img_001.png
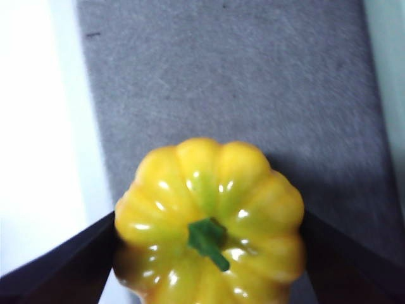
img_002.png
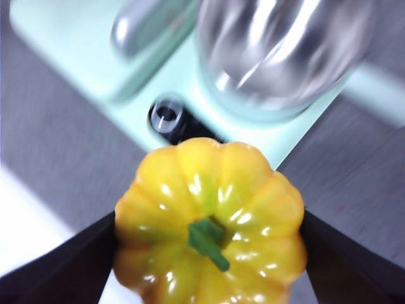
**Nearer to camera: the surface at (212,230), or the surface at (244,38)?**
The surface at (212,230)

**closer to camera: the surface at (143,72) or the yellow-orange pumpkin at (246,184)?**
The yellow-orange pumpkin at (246,184)

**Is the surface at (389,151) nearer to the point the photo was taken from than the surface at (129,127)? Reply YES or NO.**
NO

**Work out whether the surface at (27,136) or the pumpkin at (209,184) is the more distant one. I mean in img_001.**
The surface at (27,136)

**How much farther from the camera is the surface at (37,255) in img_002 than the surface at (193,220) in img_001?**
27.5 centimetres

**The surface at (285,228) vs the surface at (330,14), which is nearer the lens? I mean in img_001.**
The surface at (285,228)

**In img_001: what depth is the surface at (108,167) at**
Approx. 16.4 centimetres

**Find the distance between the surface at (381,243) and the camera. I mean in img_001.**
Approx. 15.2 centimetres

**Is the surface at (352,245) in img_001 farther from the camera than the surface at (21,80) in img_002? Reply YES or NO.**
NO

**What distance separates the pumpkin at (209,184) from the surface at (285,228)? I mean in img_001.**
Approx. 2.9 centimetres

